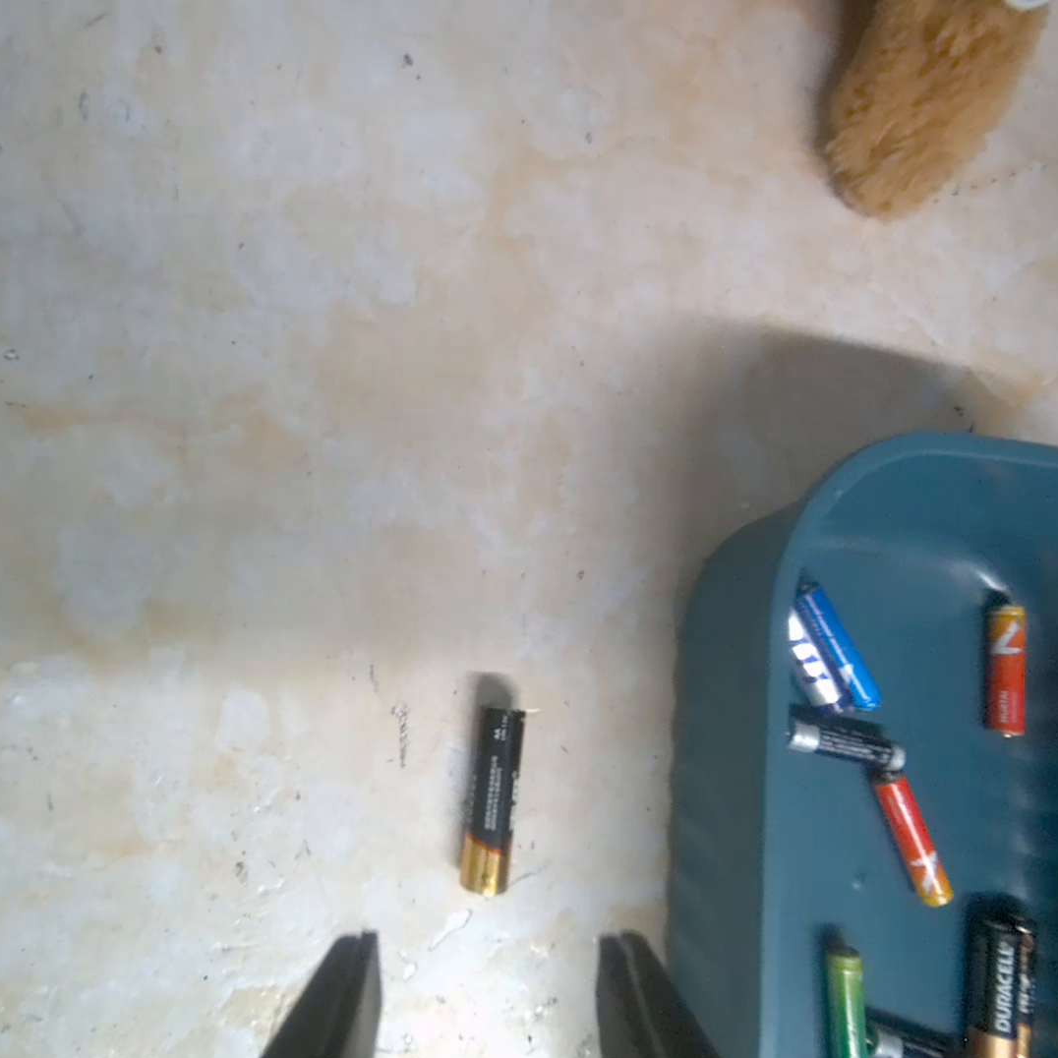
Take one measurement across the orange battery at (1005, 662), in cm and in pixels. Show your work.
Actual size ≈ 4.4 cm
Opposite edges: (1005, 735), (1006, 603)
Size in pixels = √((1006 − 1005)² + (735 − 603)²) = 132 px
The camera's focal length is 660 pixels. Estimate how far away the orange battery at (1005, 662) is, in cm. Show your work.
Depth = focal length × actual size ÷ size in pixels = 660 × 4.4 ÷ 132 = 22.0 cm
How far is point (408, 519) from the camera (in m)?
0.198
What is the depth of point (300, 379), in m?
0.193
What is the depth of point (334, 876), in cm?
18.7
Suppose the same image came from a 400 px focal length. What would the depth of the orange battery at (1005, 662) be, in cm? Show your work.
Depth = focal length × actual size ÷ size in pixels = 400 × 4.4 ÷ 132 = 13.3 cm
